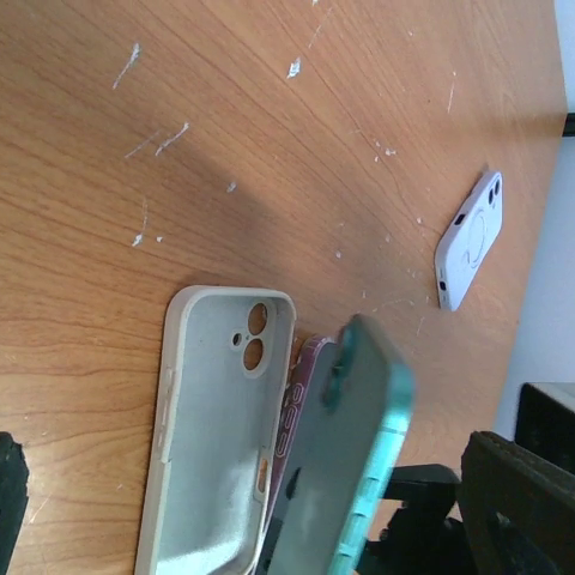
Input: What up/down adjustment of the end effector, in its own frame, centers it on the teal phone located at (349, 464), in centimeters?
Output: 3.6 down
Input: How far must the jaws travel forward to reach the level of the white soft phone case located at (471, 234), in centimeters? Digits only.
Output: 35.0
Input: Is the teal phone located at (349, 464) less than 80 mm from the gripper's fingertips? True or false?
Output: True
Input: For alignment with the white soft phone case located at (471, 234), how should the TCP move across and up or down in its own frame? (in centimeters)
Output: 21.7 right, 6.5 down
